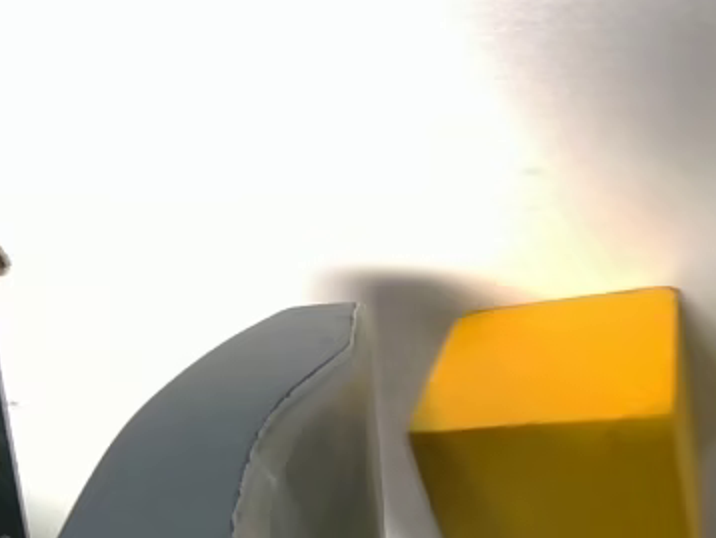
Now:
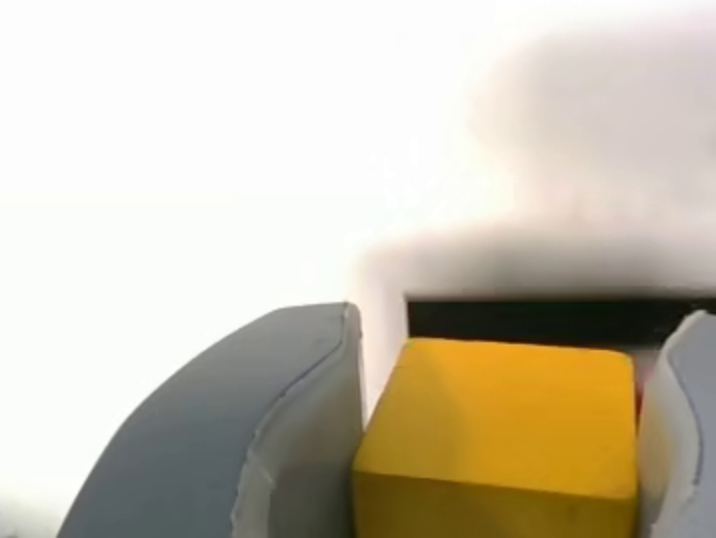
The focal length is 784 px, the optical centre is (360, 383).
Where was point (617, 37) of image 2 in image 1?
out of view
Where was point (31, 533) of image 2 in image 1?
out of view
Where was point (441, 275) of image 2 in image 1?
out of view
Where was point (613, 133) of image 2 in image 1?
out of view
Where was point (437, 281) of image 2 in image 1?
out of view
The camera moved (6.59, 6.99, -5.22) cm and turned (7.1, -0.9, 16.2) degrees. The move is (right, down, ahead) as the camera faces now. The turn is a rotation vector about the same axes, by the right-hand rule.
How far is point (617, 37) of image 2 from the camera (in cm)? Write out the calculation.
In image 1: out of view, so can't triangulate
Depth: about 18.2 cm
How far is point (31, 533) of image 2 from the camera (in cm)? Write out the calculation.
In image 1: out of view, so can't triangulate
Depth: about 30.2 cm
